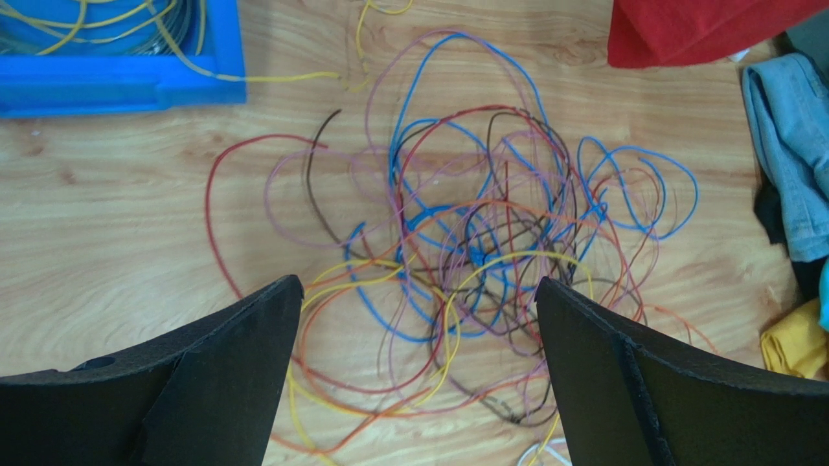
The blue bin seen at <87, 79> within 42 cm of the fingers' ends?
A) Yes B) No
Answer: A)
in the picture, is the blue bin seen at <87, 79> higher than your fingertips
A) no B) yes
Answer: B)
